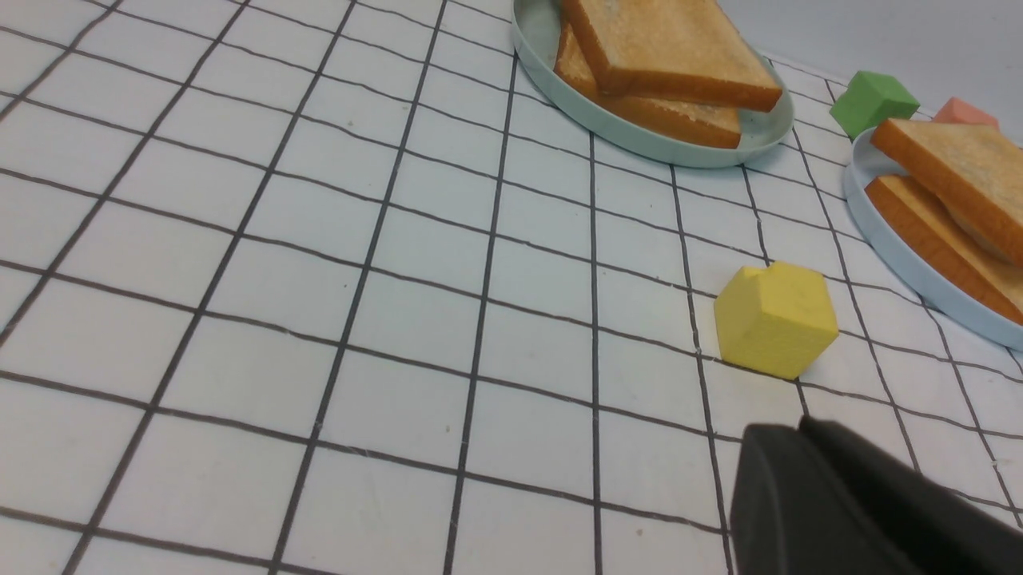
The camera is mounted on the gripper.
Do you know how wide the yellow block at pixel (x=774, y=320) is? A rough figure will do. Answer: 5 centimetres.
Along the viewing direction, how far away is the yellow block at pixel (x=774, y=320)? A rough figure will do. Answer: 29 centimetres.
